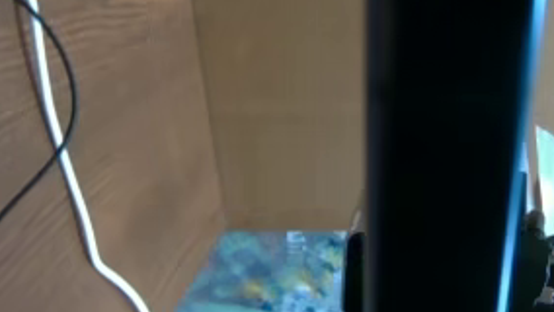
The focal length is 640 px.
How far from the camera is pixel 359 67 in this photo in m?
0.98

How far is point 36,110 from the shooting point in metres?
0.63

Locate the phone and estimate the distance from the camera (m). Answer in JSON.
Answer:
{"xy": [455, 53], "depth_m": 0.043}

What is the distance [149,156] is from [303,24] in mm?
309

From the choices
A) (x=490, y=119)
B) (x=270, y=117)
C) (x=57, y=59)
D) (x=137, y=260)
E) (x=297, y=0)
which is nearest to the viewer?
(x=490, y=119)

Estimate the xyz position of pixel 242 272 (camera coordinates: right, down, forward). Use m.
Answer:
(-0.056, 0.208, 1.170)

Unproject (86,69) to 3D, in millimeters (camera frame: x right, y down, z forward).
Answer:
(-195, -92, 714)

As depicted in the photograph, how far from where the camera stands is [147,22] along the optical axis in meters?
0.85

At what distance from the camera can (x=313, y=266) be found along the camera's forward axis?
1132 mm

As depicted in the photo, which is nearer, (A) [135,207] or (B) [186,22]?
(A) [135,207]

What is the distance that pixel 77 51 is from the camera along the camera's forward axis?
694mm

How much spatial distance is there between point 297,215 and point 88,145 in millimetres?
465

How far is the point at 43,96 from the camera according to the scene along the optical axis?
636 millimetres

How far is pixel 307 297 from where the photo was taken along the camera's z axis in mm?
1159

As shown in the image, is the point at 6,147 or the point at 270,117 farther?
the point at 270,117

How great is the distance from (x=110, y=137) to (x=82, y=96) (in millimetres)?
66

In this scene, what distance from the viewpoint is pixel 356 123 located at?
101.5cm
